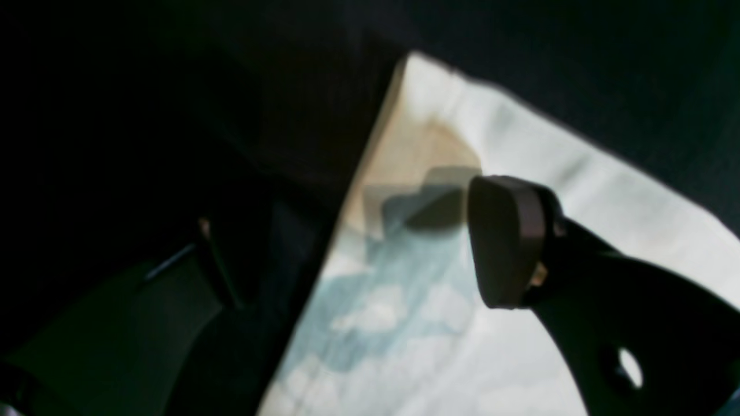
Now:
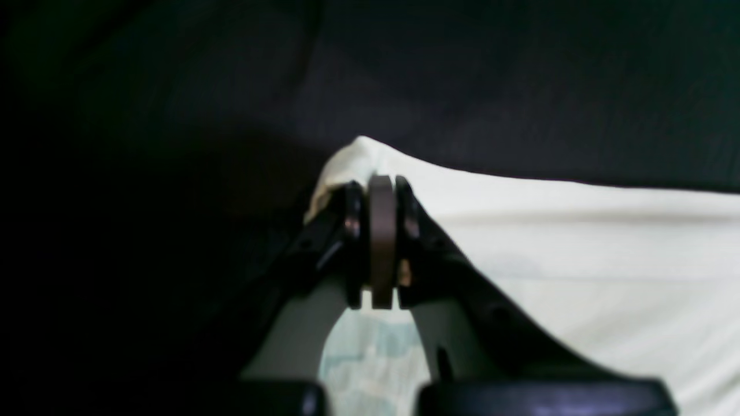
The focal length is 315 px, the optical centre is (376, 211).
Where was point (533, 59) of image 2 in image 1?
[710, 196]
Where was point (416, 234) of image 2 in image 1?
on the gripper
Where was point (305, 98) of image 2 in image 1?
[363, 134]
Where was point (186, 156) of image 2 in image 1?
[134, 160]
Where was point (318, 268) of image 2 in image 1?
on the gripper
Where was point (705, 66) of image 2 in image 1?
out of view
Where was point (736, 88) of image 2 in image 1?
out of view
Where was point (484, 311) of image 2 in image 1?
on the gripper
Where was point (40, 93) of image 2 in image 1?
out of view
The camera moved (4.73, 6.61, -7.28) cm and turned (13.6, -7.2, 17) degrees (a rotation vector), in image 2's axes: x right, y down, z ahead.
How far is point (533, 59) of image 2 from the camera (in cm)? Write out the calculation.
In image 1: (710, 196)
Lens distortion: too large to triangulate
Depth ≈ 17.4 cm
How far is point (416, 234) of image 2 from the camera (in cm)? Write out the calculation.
In image 1: it moves with the camera, so can't triangulate
Depth ≈ 8.5 cm
